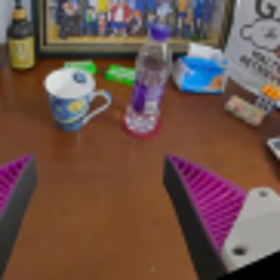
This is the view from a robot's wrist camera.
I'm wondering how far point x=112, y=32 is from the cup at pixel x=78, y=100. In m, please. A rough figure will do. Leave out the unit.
0.33

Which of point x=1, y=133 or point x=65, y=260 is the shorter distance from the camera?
point x=65, y=260

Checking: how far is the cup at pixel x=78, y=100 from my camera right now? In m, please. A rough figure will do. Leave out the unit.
0.46

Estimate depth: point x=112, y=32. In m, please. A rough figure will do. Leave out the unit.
0.70

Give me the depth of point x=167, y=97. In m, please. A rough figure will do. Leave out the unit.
0.67

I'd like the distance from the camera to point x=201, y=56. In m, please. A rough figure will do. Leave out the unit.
0.64

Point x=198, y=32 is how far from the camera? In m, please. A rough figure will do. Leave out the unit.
0.76

